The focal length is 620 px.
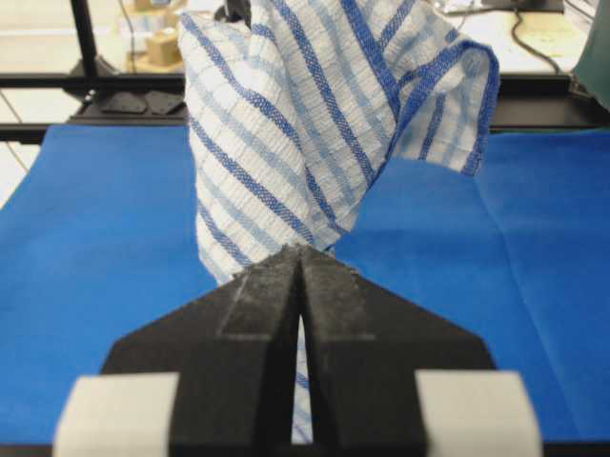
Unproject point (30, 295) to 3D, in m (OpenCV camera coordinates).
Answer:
(-0.242, 0.052, 0.555)

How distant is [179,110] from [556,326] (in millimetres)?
623

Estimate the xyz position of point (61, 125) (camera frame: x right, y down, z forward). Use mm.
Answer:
(-323, -152, 834)

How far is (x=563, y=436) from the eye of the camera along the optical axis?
42.5 centimetres

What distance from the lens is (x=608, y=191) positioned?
2.244ft

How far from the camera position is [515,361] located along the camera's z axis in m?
0.48

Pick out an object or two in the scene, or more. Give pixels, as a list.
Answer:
- towel (314, 125)

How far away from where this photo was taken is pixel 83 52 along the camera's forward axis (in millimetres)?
953

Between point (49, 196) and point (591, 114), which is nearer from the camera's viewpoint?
point (49, 196)

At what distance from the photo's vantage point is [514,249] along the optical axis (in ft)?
1.97

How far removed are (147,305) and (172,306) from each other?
2.3 centimetres

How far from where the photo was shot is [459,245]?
607 mm

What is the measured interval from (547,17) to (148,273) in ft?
3.52

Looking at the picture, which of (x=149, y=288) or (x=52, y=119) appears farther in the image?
(x=52, y=119)

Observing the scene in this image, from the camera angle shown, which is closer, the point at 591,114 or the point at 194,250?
the point at 194,250

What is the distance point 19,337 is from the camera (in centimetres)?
51.2

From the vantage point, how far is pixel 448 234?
0.62 m

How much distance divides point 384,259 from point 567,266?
170mm
